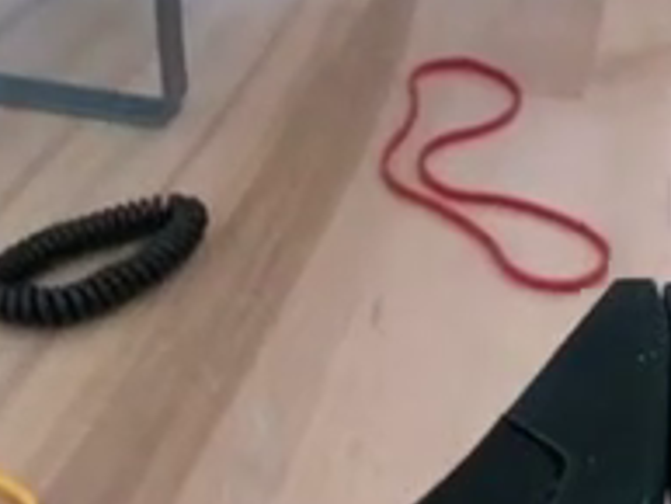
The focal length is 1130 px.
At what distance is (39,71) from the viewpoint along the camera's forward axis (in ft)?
1.321

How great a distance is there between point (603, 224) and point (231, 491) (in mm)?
138

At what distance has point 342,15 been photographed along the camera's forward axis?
1.439 feet

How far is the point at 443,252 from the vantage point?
0.320 metres

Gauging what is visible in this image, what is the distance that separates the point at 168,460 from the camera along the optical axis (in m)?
0.263

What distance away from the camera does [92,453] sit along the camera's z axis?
26.5 centimetres

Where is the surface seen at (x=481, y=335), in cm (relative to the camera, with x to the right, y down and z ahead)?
(3.8, 2.1, 29.1)

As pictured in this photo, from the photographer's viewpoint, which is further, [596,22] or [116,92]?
[596,22]

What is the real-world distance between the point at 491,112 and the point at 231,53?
9.9 centimetres

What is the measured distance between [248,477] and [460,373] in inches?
2.24

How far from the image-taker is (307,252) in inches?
12.66

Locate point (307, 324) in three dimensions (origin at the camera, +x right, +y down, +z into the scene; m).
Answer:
(-0.006, 0.018, 0.297)

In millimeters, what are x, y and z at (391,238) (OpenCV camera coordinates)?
(17, -4, 325)

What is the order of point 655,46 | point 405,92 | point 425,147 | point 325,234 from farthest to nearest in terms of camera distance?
point 655,46 > point 405,92 > point 425,147 > point 325,234

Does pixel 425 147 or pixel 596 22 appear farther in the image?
pixel 596 22

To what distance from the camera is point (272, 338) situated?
29.3cm

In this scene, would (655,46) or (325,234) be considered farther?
(655,46)

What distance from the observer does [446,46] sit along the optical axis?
1.370 ft

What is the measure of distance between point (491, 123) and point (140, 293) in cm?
13.1

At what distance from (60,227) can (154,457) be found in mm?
81

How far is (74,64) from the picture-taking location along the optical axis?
16.04 inches

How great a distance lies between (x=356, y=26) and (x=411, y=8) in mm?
28

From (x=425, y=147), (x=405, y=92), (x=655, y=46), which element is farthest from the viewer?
(x=655, y=46)
